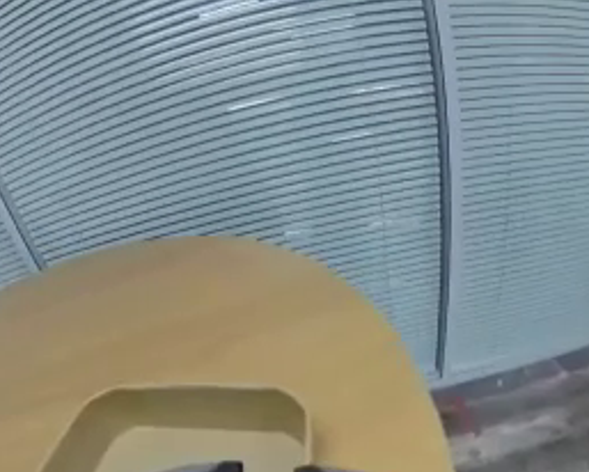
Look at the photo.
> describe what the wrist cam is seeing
A rounded wooden table takes up the lower part of the view, with a shallow tray-like container on it at the bottom edge. Behind it is a glass partition with horizontal blinds and metal frame posts. A bit of floor shows at the lower right.
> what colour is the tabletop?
The tabletop is a light tan wood colour.
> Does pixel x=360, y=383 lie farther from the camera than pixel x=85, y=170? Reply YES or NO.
NO
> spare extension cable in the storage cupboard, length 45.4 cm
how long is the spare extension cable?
The spare extension cable is 45.4 cm long.
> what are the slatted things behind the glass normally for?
Blocking light and giving privacy.
